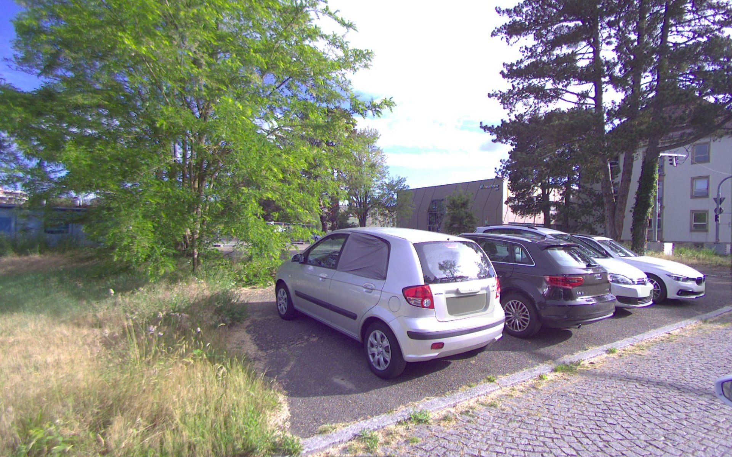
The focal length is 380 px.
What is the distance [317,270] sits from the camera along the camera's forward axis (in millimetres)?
4966

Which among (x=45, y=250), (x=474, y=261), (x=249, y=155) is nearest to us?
(x=474, y=261)

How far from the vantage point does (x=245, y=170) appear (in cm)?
671

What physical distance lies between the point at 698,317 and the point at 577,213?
38.2m

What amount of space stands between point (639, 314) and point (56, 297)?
1024 centimetres

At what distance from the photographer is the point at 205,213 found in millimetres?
7762

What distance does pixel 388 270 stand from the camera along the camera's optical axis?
3834 millimetres

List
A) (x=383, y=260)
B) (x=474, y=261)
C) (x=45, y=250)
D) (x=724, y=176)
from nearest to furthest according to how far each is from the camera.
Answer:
(x=383, y=260)
(x=474, y=261)
(x=45, y=250)
(x=724, y=176)

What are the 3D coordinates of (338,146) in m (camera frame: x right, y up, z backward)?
(-0.76, 2.05, -9.46)

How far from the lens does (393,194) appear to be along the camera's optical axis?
48.2 meters

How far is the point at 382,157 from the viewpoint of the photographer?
47220mm

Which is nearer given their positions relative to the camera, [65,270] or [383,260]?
[383,260]

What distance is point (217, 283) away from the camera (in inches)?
256

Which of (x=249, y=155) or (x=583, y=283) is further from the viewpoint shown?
(x=249, y=155)

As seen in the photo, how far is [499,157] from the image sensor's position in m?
27.0

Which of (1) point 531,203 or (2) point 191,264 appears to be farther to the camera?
(1) point 531,203

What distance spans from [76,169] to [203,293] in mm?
2507

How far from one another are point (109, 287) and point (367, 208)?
43.3m

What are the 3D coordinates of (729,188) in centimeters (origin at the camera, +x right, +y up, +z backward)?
(3630, 412, -3778)

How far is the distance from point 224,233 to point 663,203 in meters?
50.8

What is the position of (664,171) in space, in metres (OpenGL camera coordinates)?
(33.29, 6.47, -42.21)

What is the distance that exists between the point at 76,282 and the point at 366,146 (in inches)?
267

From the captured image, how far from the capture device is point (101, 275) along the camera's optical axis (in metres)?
7.14
